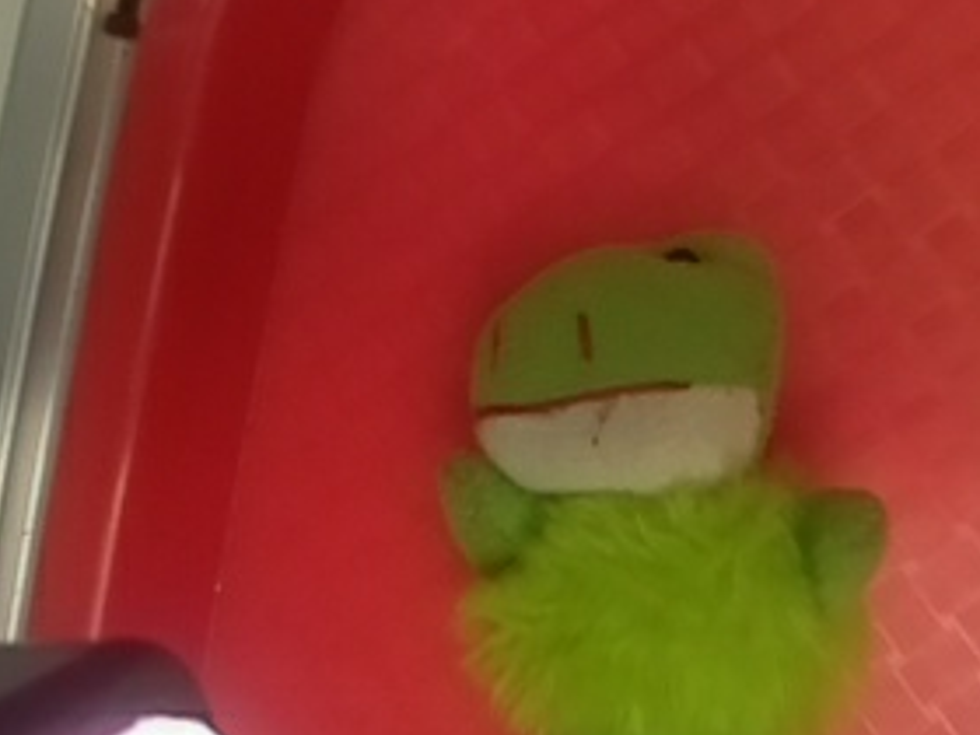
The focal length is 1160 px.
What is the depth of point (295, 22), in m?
0.157
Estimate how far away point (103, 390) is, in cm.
14.6
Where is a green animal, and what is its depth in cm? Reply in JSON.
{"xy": [670, 596], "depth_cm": 12.2}
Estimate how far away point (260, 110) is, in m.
0.155
